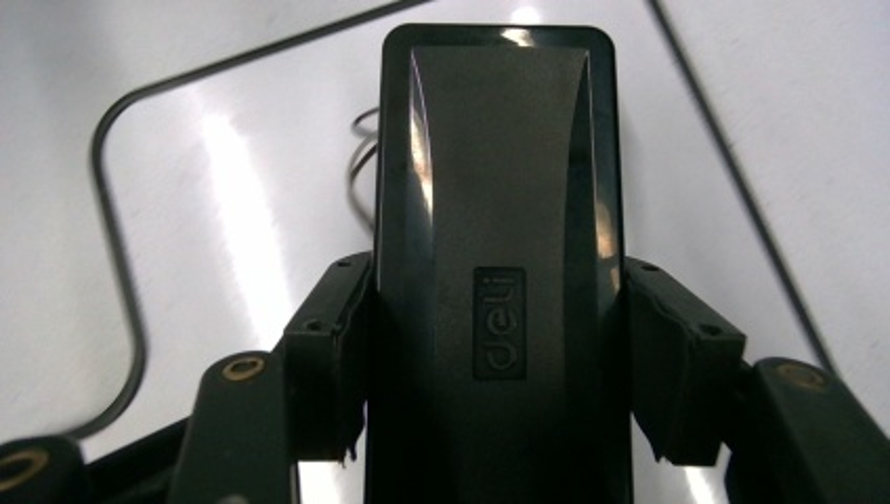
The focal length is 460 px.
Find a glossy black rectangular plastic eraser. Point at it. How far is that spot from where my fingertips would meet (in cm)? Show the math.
Where the fingertips would meet: at (480, 278), depth ≈ 11.2 cm
Glossy black rectangular plastic eraser: at (498, 416), depth ≈ 7.6 cm
Ahead = object depth − fingertip depth = 7.6 − 11.2 = -3.6 cm
Right of the fingertips ≈ 0.0 cm
Down from the fingertips ≈ 2.1 cm
Distance = √(ahead² + right² + down²) = √((-3.6)² + 0.0² + 2.1²) = 4.2 cm
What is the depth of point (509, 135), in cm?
8.2
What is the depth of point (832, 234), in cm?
12.3
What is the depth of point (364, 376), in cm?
7.5
